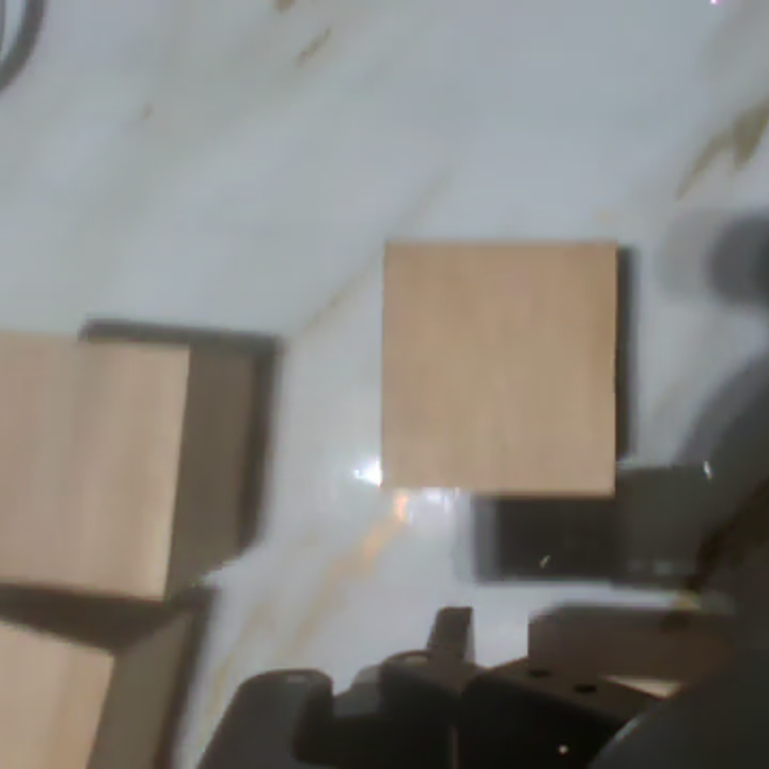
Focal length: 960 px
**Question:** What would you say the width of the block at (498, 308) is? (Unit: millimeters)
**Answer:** About 56 mm.

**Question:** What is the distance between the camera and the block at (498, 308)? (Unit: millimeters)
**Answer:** Close to 235 mm.

